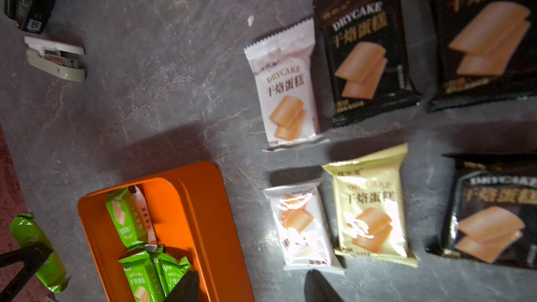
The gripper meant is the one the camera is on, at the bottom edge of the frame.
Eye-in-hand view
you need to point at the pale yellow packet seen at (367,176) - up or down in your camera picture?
Up.

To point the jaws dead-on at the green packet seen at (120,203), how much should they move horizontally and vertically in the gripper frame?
16.7 cm left, 6.7 cm down.

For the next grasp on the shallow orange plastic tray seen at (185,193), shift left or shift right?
Left.

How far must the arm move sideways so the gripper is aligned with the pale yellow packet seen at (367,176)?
8.3 cm right.

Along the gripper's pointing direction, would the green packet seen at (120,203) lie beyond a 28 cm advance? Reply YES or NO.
NO.

